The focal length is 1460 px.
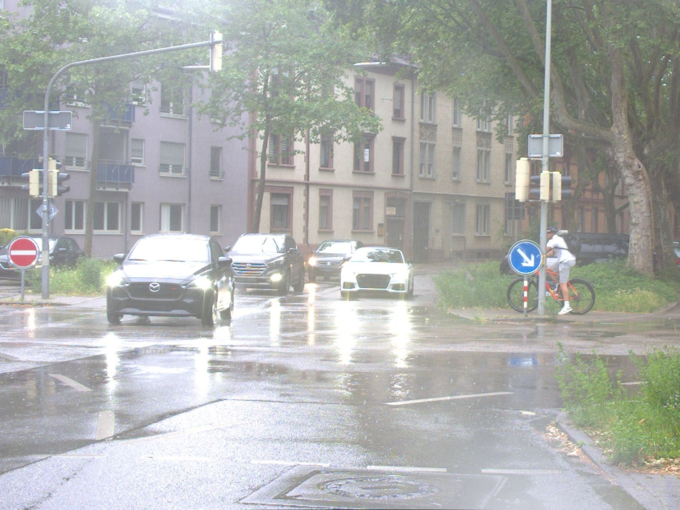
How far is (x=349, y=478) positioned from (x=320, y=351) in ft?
28.6

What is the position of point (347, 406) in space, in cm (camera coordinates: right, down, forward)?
(6, 126, 1220)

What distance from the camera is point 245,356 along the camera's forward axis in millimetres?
16651

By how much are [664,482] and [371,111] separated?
5896cm

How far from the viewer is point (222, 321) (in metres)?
23.5

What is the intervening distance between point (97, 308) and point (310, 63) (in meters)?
36.8

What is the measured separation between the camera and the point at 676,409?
35.8 ft

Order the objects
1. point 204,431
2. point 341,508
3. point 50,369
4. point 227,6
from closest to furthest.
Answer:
point 341,508 < point 204,431 < point 50,369 < point 227,6

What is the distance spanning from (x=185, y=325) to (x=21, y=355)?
830 centimetres

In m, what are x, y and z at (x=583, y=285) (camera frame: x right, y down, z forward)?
(5.03, 0.64, 30.07)

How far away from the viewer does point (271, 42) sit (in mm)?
68422

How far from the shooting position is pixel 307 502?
7983mm

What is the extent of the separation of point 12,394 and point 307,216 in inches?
1850

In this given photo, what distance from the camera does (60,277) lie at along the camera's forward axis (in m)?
32.6

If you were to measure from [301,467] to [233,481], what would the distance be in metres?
0.78

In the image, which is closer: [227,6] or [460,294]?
[460,294]

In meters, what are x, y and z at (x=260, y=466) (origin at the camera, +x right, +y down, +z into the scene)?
(-0.50, 1.32, 9.16)

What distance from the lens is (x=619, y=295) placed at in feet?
107

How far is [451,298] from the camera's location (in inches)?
1298

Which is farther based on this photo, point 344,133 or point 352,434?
point 344,133

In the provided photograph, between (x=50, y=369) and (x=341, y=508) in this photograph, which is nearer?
(x=341, y=508)

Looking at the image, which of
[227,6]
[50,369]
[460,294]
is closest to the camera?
[50,369]

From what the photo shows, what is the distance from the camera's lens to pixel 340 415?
11.6 m
